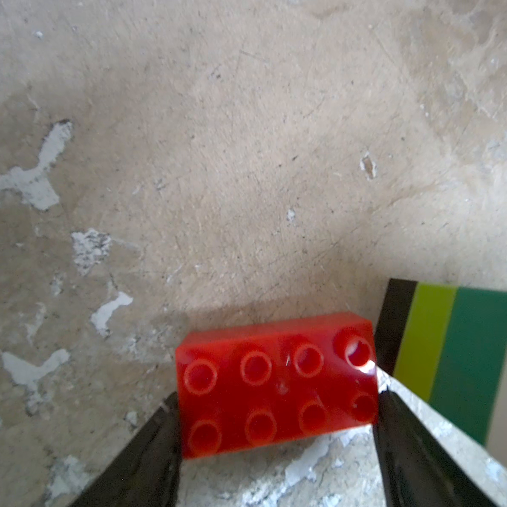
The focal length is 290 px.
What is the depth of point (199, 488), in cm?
10.4
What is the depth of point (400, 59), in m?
0.124
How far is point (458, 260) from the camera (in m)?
0.122
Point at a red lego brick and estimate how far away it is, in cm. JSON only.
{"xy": [274, 381], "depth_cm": 8.9}
